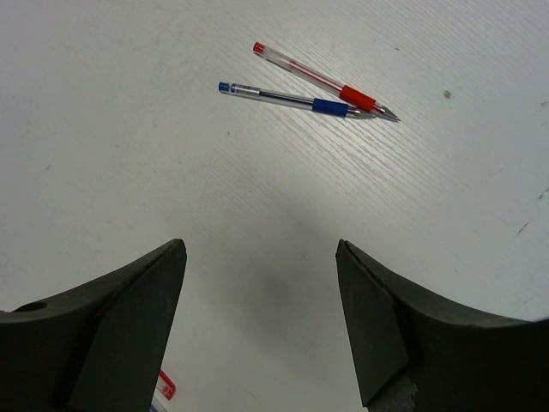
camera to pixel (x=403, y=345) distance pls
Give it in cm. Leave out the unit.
7.5
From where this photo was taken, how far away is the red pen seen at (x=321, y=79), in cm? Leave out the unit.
28.0
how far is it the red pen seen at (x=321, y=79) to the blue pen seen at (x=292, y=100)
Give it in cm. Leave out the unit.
3.0
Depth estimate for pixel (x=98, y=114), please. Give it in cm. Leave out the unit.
31.9
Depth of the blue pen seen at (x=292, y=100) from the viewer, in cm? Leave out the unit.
28.7
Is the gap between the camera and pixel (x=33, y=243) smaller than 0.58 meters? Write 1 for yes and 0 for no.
1
